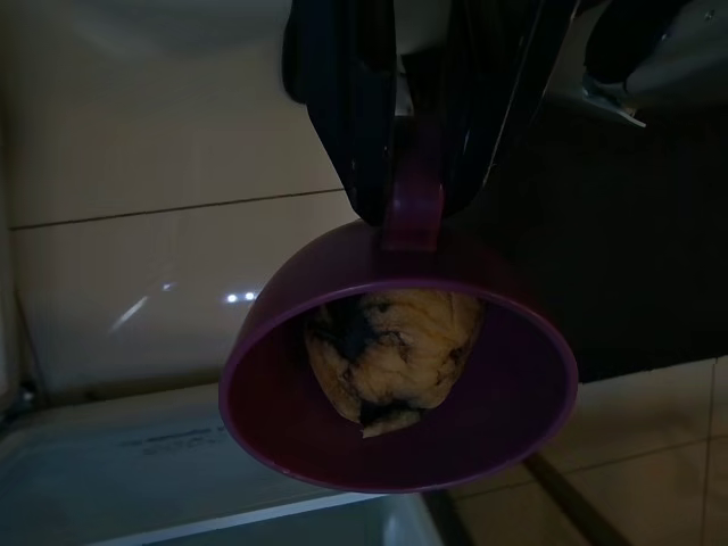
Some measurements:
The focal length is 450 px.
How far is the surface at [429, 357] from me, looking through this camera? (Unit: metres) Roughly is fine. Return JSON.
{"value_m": 0.12}
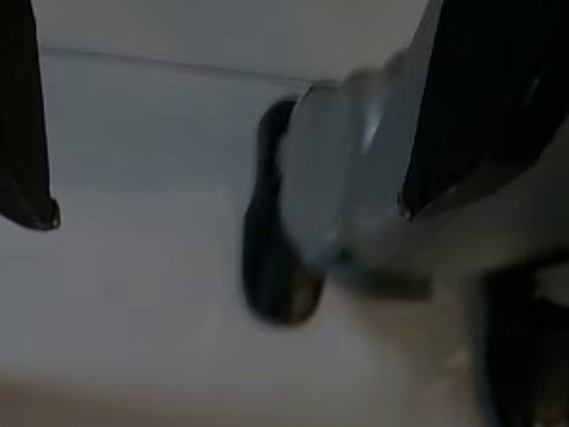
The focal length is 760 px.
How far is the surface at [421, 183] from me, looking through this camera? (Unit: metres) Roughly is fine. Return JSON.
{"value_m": 0.12}
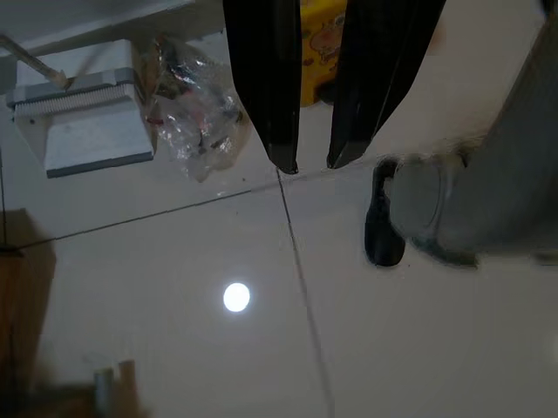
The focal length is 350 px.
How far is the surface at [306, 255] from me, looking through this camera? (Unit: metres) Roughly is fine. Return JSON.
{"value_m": 0.60}
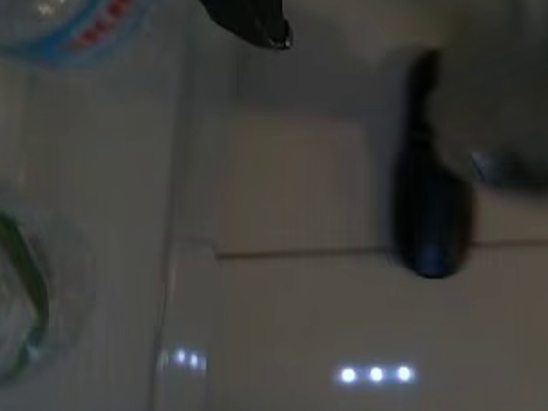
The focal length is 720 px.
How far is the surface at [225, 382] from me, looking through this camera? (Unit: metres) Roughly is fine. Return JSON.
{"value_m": 0.62}
